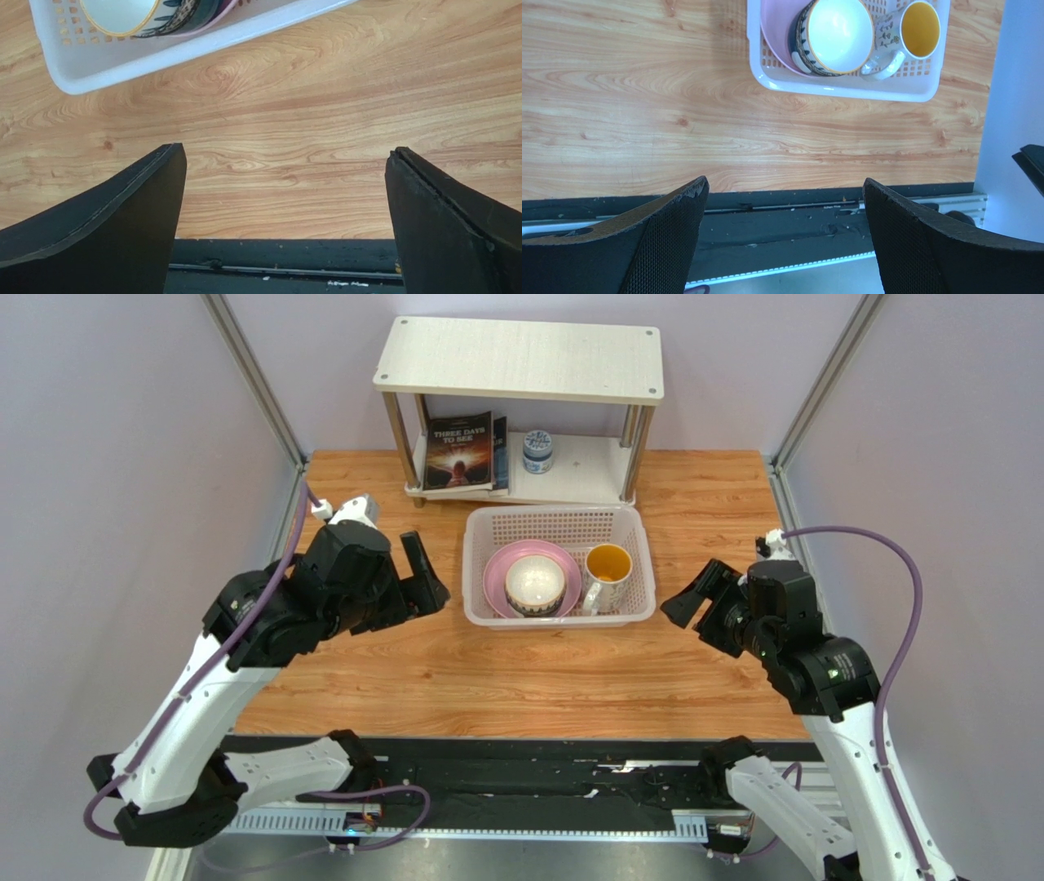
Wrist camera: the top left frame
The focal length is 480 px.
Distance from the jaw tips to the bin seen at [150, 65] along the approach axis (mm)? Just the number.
179
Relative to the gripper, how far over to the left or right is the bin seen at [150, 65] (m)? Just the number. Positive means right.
-0.105
